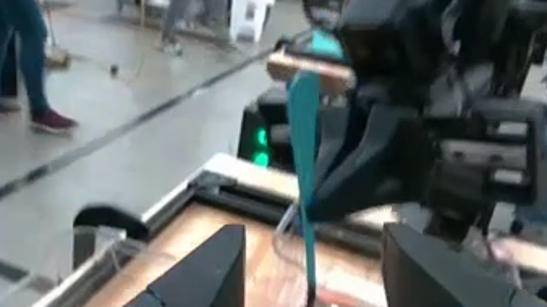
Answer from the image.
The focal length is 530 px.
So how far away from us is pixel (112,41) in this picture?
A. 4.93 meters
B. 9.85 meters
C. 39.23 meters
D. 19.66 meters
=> A. 4.93 meters
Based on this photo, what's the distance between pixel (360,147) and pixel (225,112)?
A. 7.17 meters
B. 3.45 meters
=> B. 3.45 meters
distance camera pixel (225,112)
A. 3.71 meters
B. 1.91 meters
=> A. 3.71 meters
